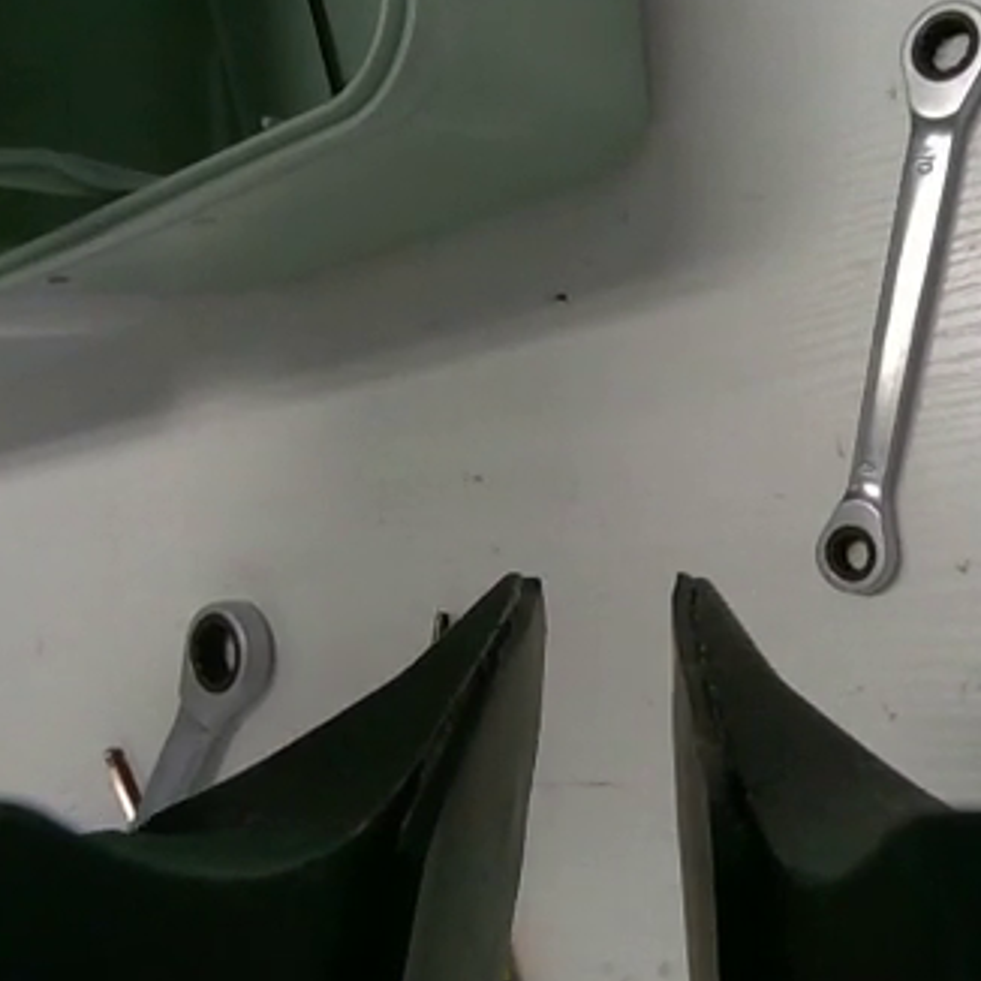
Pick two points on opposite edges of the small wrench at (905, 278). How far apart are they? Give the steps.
Real size ≈ 14.0 cm
Opposite edges: (842, 591), (962, 1)
Size in pixels = √((962 − 842)² + (591 − 1)²) = 602 px
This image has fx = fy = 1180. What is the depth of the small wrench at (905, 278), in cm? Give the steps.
Distance = focal length × real size / size in pixels = 1180 × 14.0 / 602 = 27.4 cm
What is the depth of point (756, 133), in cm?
30.4
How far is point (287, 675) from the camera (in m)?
0.410
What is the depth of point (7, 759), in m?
0.520
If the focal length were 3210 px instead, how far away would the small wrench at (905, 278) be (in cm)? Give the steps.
Distance = focal length × real size / size in pixels = 3210 × 14.0 / 602 = 74.7 cm
